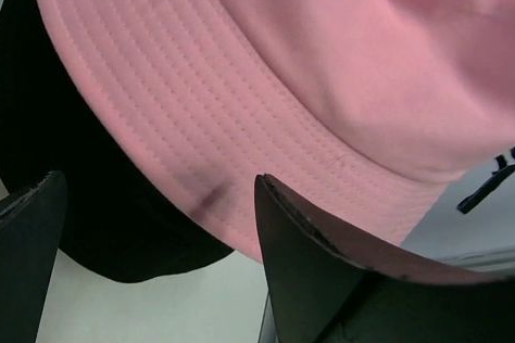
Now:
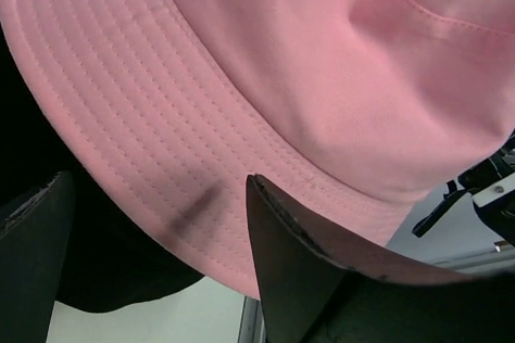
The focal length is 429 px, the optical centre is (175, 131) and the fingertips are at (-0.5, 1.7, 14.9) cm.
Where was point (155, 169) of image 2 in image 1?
[185, 145]
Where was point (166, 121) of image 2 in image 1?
[197, 97]
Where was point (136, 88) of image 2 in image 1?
[167, 65]
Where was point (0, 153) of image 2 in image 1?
[36, 126]
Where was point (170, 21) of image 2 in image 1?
out of view
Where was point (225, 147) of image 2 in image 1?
[255, 124]
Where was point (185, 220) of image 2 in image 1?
[214, 195]
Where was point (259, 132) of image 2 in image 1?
[289, 110]
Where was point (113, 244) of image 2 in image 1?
[143, 218]
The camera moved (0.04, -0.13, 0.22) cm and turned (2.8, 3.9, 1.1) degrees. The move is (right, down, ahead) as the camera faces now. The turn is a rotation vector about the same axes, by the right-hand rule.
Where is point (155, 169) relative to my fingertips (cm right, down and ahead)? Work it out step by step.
Same point in image 1: (185, 145)
Lens distortion: small
Without the rotation = (185, 145) rotated by (-2.8, -3.9, -1.1) degrees = (156, 166)
Shift in y = 166 − 169 = -3 px, too small to triangulate
Depth ≈ 15.8 cm
Right of the camera = (x − centre x) × depth / focal length = (155 − 175) × 15.8 / 429 = -0.7 cm
Down from the camera = (y − centre y) × depth / focal length = (169 − 131) × 15.8 / 429 = 1.4 cm
Offset = (right, down, depth) − fingertips = (-0.7, 1.4, 15.8) − (-0.5, 1.7, 14.9) = (-0.2, -0.3, 0.9) cm
Would closing now pinch that exact spot? maybe
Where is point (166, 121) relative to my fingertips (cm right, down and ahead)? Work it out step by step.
Same point in image 1: (197, 97)
Lens distortion: small
Without the rotation = (197, 97) rotated by (-2.8, -3.9, -1.1) degrees = (167, 118)
Shift in y = 118 − 121 = -3 px, too small to triangulate
Depth ≈ 16.1 cm
Right of the camera = (x − centre x) × depth / focal length = (166 − 175) × 16.1 / 429 = -0.3 cm
Down from the camera = (y − centre y) × depth / focal length = (121 − 131) × 16.1 / 429 = -0.4 cm
Offset = (right, down, depth) − fingertips = (-0.3, -0.4, 16.1) − (-0.5, 1.7, 14.9) = (0.2, -2.1, 1.2) cm
Would closing now pinch that exact spot? no
